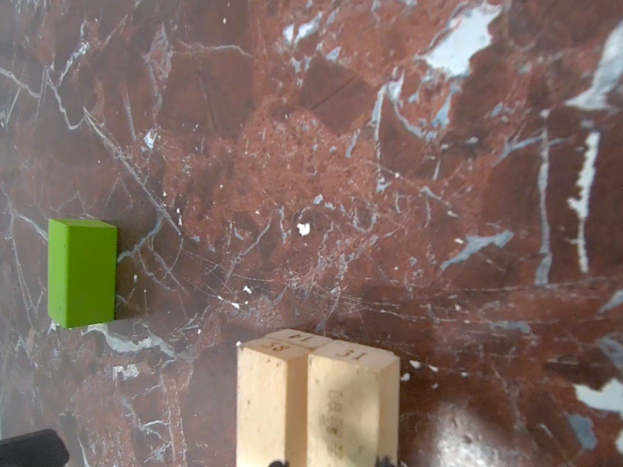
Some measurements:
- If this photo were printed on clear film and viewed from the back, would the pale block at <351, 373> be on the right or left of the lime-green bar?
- Left
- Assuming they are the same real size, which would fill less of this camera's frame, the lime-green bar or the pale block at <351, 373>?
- The lime-green bar
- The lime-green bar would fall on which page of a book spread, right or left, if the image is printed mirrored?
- Right
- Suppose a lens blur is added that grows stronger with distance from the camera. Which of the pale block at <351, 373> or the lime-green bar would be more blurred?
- The lime-green bar
